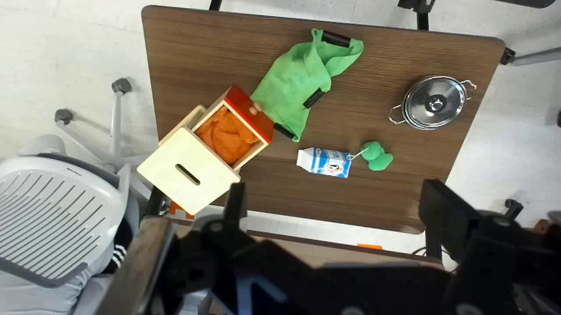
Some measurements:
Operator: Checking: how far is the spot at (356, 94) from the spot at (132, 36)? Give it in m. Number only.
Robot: 1.130
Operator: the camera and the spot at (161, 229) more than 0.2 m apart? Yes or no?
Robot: no
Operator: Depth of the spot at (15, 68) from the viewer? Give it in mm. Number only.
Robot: 1500
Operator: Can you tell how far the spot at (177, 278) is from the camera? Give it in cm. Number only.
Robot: 9.8
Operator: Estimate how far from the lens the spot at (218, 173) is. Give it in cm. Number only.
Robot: 62.7
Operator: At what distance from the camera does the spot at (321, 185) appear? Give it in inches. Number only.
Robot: 29.0
